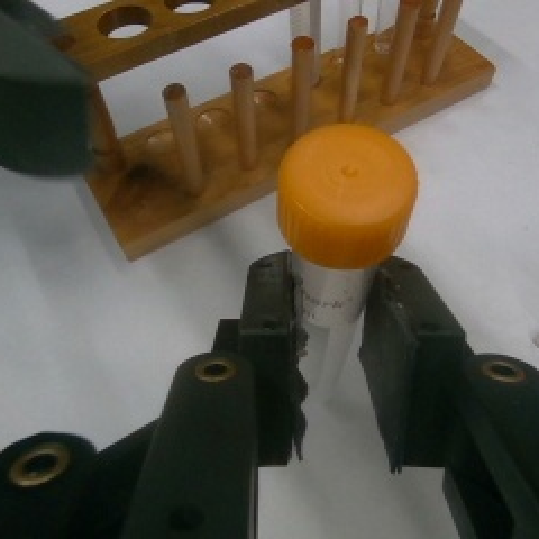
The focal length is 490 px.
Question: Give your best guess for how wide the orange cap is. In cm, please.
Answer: ~1.6 cm

